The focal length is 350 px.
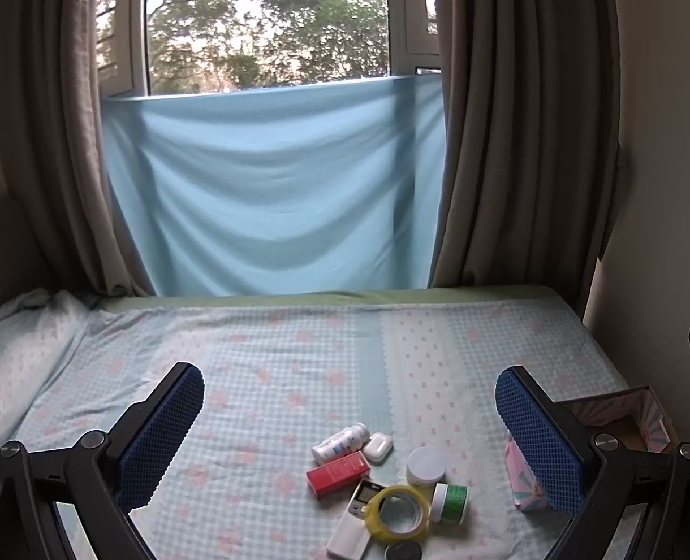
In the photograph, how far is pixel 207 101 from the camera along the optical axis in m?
0.972

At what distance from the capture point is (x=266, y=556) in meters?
0.415

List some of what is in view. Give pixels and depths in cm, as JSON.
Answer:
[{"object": "blue cloth", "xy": [272, 194], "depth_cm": 112.9}, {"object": "green-labelled jar", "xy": [449, 502], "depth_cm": 44.3}, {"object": "black round lid", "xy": [402, 555], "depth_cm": 38.5}, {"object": "white earbud case", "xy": [378, 448], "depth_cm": 58.8}, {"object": "red box", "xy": [339, 473], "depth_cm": 52.5}, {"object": "white remote", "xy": [352, 533], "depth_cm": 44.5}]

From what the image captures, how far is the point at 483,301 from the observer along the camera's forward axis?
0.953 meters

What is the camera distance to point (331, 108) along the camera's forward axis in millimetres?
992

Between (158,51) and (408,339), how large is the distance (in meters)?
1.253

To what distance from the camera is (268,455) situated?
59.3 centimetres

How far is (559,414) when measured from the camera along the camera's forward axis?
0.083 m

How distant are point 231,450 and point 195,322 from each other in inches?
17.52

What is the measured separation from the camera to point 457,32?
2.274 ft

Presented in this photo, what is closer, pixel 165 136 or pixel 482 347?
pixel 482 347

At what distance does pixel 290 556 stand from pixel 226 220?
1.049m

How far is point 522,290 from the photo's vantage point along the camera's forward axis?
100.4 cm

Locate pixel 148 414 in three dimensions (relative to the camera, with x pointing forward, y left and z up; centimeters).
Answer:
(8.5, 5.7, -4.0)

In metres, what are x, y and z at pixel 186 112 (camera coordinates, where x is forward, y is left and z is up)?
(0.984, 0.532, 0.554)

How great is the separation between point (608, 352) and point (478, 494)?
0.758 meters

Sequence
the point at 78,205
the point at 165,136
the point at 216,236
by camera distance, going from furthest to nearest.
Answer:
the point at 216,236 → the point at 165,136 → the point at 78,205

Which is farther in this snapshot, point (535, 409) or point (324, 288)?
point (324, 288)
